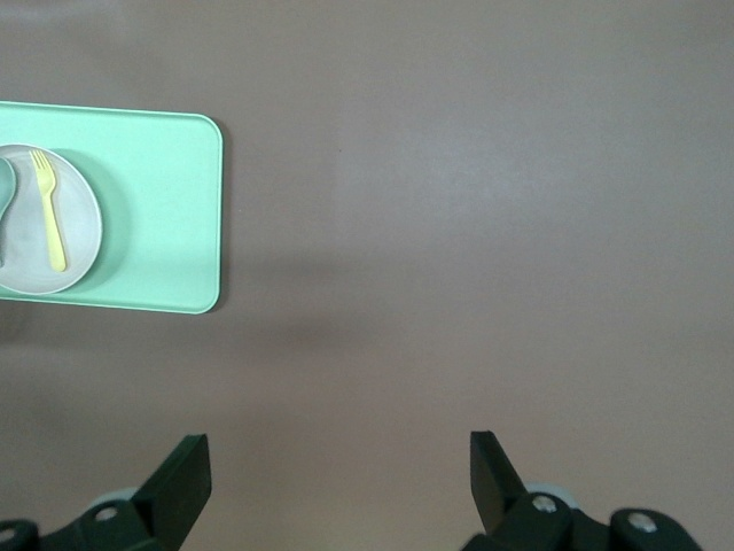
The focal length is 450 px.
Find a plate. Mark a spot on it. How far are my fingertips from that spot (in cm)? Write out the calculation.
Where the fingertips would meet: pixel (340, 439), depth ≈ 16.4 cm
Plate: pixel (26, 272), depth ≈ 61.6 cm
Forward = object depth - fingertip depth = 61.6 - 16.4 = 45.2 cm
Right of the fingertips ≈ -47.0 cm
Down from the fingertips ≈ -6.6 cm
Distance = √(forward² + right² + down²) = √(45.2² + (-47.0)² + (-6.6)²) = 65.5 cm
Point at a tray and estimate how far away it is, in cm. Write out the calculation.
Location: (149, 163)
Opposite edges: (102, 305), (115, 109)
Apparent size = √((115 - 102)² + (305 - 109)²) = 196 px
True size ≈ 26.7 cm
Depth = focal length × true size / apparent size = 450 × 26.7 / 196 = 61.3 cm
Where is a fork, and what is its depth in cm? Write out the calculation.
Location: (44, 171)
Opposite edges: (40, 150), (61, 271)
Apparent size = √((61 - 40)² + (271 - 150)²) = 123 px
True size ≈ 16.3 cm
Depth = focal length × true size / apparent size = 450 × 16.3 / 123 = 59.6 cm
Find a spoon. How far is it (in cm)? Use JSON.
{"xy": [8, 184], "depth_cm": 59.6}
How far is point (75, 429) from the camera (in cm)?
65.7
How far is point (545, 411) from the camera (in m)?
0.622
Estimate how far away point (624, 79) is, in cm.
55.3
